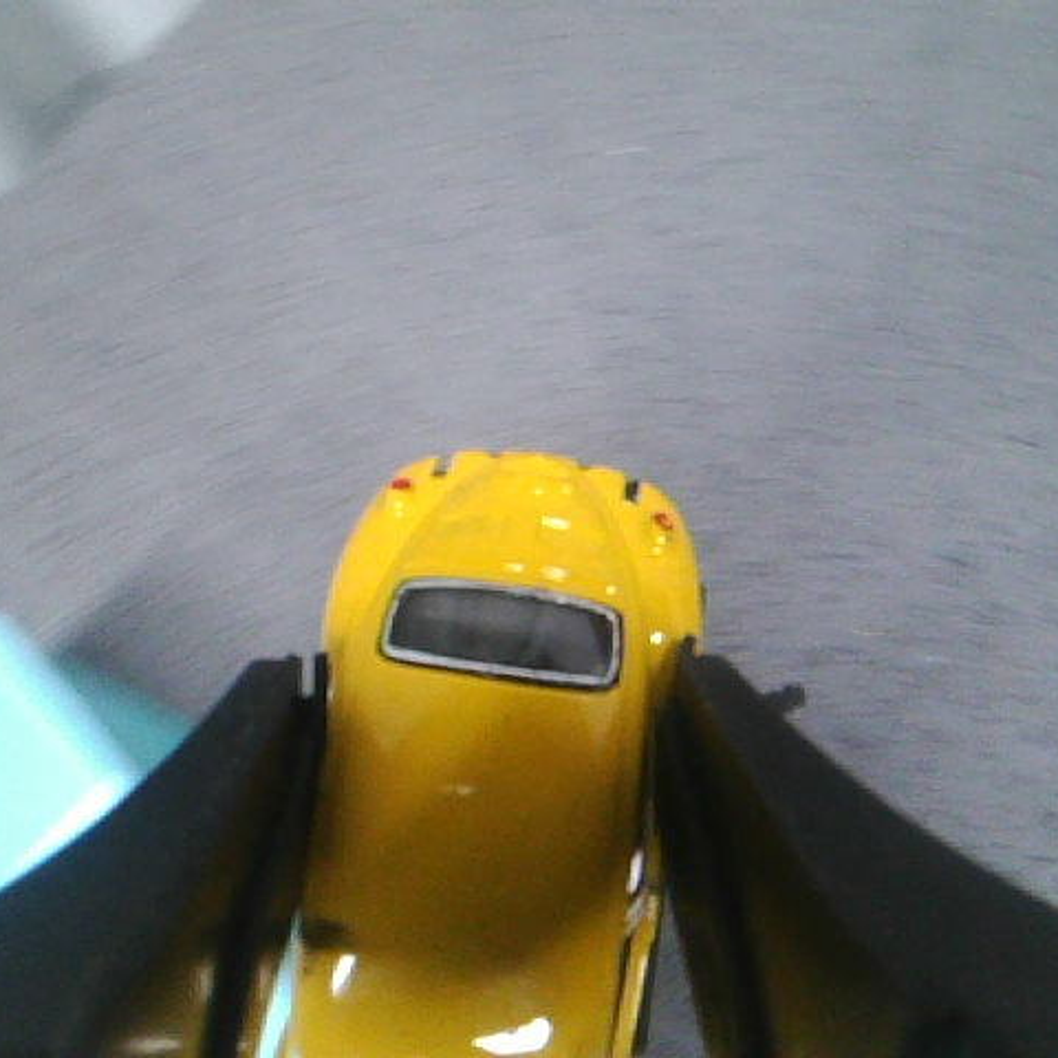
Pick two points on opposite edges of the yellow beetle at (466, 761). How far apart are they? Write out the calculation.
Real span ≈ 3.4 cm
Edges: (325, 746), (649, 781)
Apparent span = √((649 − 325)² + (781 − 746)²) = 326 px
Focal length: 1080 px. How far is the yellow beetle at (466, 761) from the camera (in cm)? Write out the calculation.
Distance = focal length × real span ÷ apparent span = 1080 × 3.4 ÷ 326 = 11.3 cm
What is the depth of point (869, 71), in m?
0.38
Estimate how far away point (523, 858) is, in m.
0.11
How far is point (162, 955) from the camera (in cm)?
7.1
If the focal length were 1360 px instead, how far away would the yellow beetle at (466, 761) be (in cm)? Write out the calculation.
Distance = focal length × real span ÷ apparent span = 1360 × 3.4 ÷ 326 = 14.2 cm
